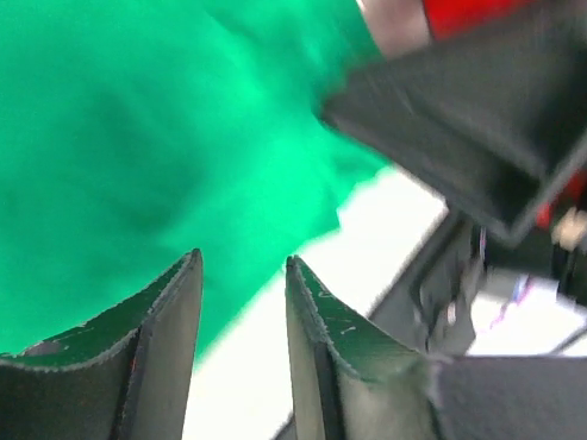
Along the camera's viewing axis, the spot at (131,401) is 73mm out.
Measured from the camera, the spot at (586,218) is 146mm away.
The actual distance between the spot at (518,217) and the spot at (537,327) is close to 421mm.
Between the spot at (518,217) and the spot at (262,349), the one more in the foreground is the spot at (518,217).
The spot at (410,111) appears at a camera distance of 158mm.
